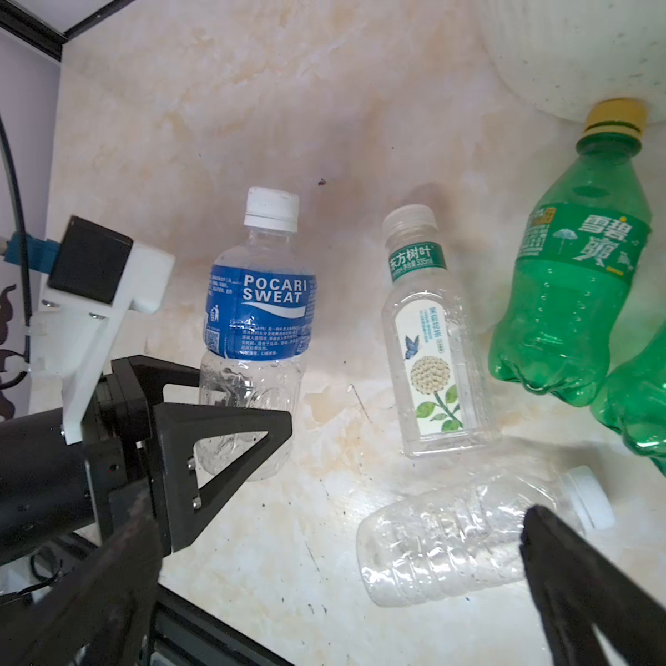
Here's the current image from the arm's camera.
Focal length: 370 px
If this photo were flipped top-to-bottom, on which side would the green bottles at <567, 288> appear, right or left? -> right
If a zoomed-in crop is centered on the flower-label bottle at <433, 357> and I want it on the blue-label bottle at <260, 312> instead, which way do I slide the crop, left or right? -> left
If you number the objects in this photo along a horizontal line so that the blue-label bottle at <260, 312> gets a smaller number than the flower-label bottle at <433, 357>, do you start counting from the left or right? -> left
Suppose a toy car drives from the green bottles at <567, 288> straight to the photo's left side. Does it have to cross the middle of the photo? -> yes
